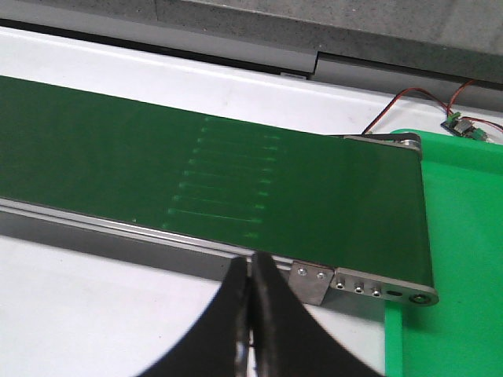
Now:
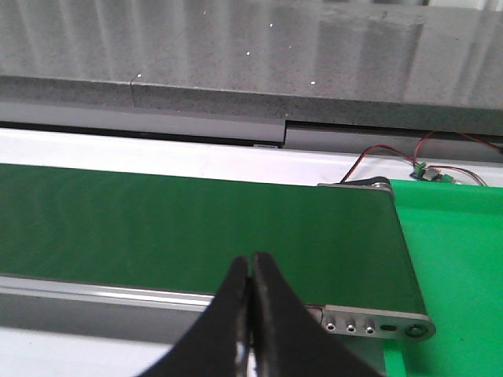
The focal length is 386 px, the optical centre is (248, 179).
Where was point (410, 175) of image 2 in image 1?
[441, 124]
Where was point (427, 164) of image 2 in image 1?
[462, 114]
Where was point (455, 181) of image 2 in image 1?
[487, 137]
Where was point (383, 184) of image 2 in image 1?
[413, 141]
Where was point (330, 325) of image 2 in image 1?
[339, 285]
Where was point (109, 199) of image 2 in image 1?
[133, 134]
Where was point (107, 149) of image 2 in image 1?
[127, 65]
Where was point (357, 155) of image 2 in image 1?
[389, 96]
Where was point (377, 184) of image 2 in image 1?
[407, 142]
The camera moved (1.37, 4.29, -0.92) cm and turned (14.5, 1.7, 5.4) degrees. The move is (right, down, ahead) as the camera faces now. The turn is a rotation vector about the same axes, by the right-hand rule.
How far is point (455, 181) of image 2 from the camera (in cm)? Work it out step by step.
Match in image 1: (487, 137)
Lens distortion: small
With the camera's turn undone = (487, 137) rotated by (-14.5, -1.7, -5.4) degrees = (471, 213)
Disparity in y = 213 - 181 = 32 px
Pixels from centre = 213 - 179 = 34 px
Depth = (focal length * move down - pixels from centre * move ahead) / disparity = (386 * 4.29 - 34 * (-0.92)) / 32 = (1655.94 - (-31.28)) / 32 = 1687.22 / 32 = 52.7 cm
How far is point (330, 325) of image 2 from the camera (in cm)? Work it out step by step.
Match in image 1: (339, 285)
Lens distortion: small
With the camera's turn undone = (339, 285) rotated by (-14.5, -1.7, -5.4) degrees = (351, 389)
Disparity in y = 389 - 325 = 64 px
Pixels from centre = 389 - 179 = 210 px
Depth = (focal length * move down - pixels from centre * move ahead) / disparity = (386 * 4.29 - 210 * (-0.92)) / 64 = (1655.94 - (-193.2)) / 64 = 1849.14 / 64 = 28.9 cm
